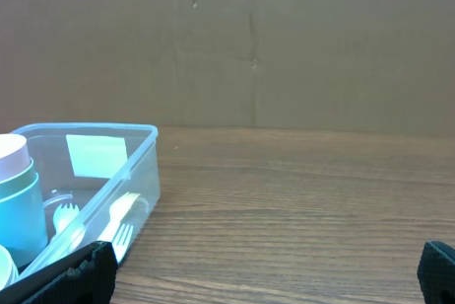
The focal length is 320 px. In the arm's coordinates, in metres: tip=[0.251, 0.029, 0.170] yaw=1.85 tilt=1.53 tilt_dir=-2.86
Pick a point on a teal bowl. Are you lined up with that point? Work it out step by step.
Teal bowl: at (6, 188)
Going straight down, the gripper lands: below the image
Offset right in the image ≈ -0.232 m
Offset up in the image ≈ 0.165 m
Image right, in the arm's axes = (cos(yaw), sin(yaw)) = (cos(1.85), sin(1.85)) = (-0.276, 0.961)
Image up, in the arm's axes = (-sin(yaw), cos(yaw)) = (-0.961, -0.276)
Move = offset right × image right + offset up × image up = -0.232 × (-0.276, 0.961) + 0.165 × (-0.961, -0.276) = (-0.095, -0.268) m
Goal = tip + move = (0.251, 0.029) + (-0.095, -0.268) = (0.156, -0.239) m
Length of the move = √((-0.095)² + (-0.268)²) = 0.284 m
Lined up (within 0.02 m)? 0.284 ≥ 0.02, so no
